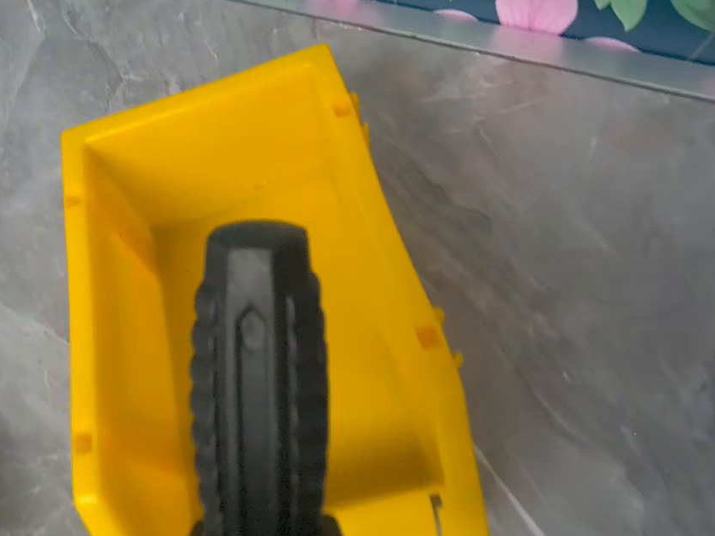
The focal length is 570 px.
I need to know which of the point at [698, 457] and the yellow bin at [111, 302] is farther from the camera.
The point at [698, 457]
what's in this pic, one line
A wrist camera view of a black ridged gripper part over a yellow plastic bin on a grey marbled surface.
please estimate depth for the point at [430, 419]
Roughly 0.189 m
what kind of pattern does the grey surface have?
Marble-like veining
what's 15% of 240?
15% of 240 is 36.
distance from camera to the point at [161, 253]?
Roughly 0.281 m
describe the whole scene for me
An open yellow plastic bin sits on a grey, marbled surface, and it looks empty. A black ridged part, probably the gripper, reaches up over it from the bottom of the frame. Along the top right there's a metallic strip and a dark blue area with pink petals and green leaves.
